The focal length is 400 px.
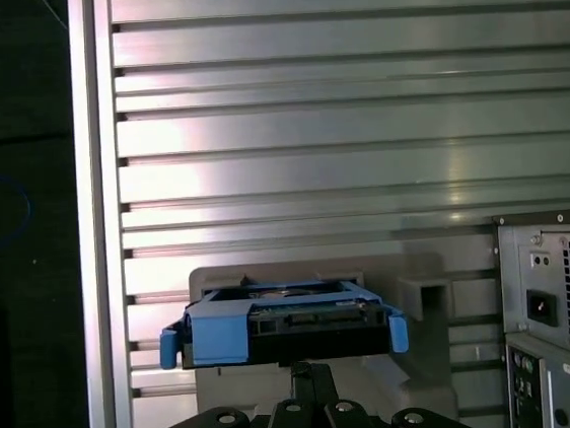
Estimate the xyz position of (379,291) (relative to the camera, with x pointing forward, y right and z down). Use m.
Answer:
(0.339, 0.081, 0.066)

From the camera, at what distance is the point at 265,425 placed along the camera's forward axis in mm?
109

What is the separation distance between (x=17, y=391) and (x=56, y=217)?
0.502 metres

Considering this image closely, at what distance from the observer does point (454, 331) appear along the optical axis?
1.135 feet

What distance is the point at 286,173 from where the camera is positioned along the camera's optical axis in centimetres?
35.0

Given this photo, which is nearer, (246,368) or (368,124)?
(246,368)

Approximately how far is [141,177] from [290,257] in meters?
0.146

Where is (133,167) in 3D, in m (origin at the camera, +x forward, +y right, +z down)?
(0.348, -0.131, -0.040)

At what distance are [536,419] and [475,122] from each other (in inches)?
9.70

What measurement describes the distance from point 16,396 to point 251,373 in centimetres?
113.4

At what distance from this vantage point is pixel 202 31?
354 millimetres

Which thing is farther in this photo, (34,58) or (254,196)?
(34,58)

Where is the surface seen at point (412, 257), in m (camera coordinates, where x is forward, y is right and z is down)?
(0.343, 0.109, 0.037)

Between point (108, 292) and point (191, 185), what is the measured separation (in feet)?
0.387

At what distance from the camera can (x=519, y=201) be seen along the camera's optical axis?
13.92 inches

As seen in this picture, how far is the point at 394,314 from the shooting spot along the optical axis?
7.39 inches

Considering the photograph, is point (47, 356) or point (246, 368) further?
point (47, 356)

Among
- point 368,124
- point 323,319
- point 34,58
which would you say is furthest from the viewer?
point 34,58

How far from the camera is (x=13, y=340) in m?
1.121

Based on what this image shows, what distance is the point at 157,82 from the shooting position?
352 millimetres

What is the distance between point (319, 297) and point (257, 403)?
0.153 metres

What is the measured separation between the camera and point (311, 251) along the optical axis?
0.346 m

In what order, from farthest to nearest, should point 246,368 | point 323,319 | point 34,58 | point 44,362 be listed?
1. point 34,58
2. point 44,362
3. point 246,368
4. point 323,319
